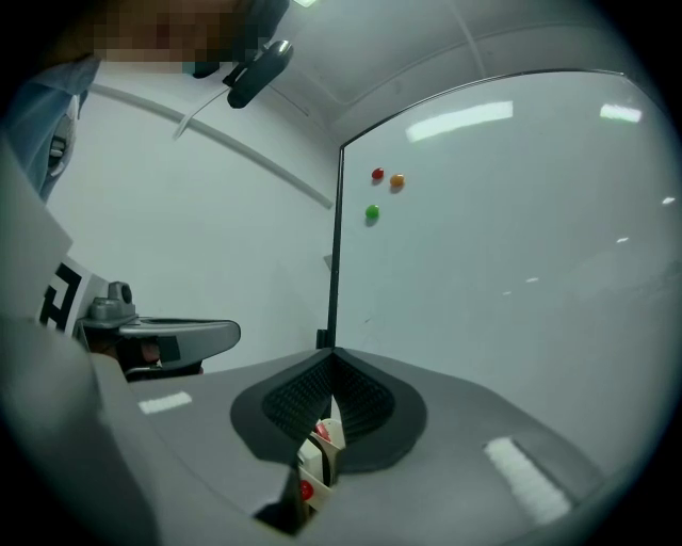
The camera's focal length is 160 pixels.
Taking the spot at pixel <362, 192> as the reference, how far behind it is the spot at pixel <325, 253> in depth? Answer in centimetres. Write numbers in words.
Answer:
eighty-eight centimetres
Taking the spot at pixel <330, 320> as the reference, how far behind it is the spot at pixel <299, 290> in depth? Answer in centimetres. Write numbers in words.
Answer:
sixty-nine centimetres
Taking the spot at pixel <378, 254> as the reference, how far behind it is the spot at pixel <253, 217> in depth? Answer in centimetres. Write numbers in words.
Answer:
fifty-eight centimetres
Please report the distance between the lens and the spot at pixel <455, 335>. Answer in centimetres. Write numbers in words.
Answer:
seventeen centimetres
